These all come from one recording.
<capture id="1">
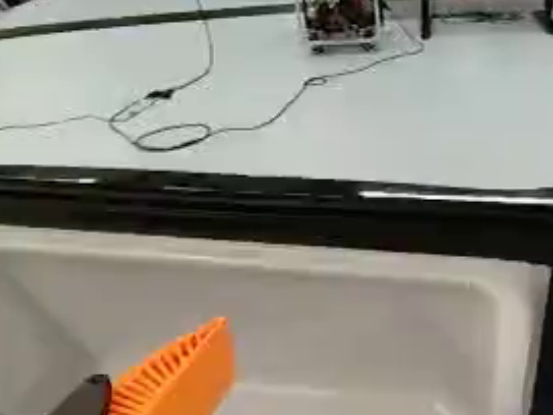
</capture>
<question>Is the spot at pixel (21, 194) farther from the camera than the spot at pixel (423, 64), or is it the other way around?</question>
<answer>the spot at pixel (423, 64)</answer>
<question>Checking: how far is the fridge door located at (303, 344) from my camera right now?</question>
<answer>31.2 cm</answer>
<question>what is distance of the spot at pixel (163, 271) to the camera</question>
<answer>31.9 cm</answer>
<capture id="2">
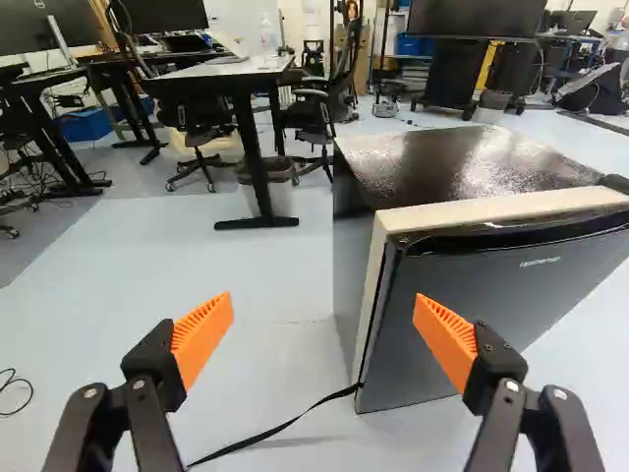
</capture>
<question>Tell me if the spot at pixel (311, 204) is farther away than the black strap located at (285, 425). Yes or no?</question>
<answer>yes</answer>
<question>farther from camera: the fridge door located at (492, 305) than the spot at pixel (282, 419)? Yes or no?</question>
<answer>no</answer>
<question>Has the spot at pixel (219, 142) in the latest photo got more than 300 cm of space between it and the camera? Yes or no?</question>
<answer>no</answer>
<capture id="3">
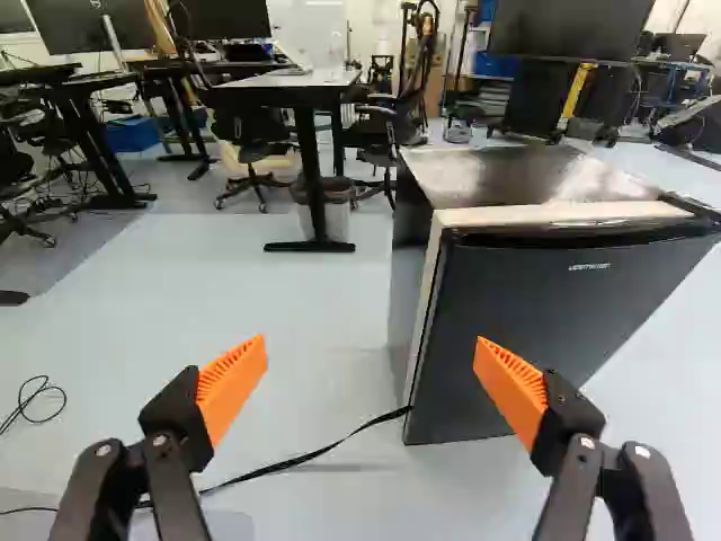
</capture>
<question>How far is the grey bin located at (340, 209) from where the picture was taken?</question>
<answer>153.2 cm</answer>
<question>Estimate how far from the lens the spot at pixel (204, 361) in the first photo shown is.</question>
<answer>17.1 cm</answer>
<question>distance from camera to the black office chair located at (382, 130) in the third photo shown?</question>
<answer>168.2 cm</answer>
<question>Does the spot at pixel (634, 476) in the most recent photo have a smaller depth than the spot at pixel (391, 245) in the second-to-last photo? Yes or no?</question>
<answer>yes</answer>
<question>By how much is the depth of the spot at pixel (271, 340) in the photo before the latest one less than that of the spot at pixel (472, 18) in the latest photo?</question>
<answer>237.8 cm</answer>
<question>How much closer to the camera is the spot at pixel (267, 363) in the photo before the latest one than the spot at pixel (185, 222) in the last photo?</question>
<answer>105.7 cm</answer>
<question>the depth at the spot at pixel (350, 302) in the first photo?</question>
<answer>27.7 cm</answer>
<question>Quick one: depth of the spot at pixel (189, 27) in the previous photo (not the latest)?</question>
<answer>165.2 cm</answer>
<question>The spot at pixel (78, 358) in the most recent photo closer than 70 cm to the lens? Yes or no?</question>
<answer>no</answer>
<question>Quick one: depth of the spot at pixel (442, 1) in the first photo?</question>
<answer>345.1 cm</answer>
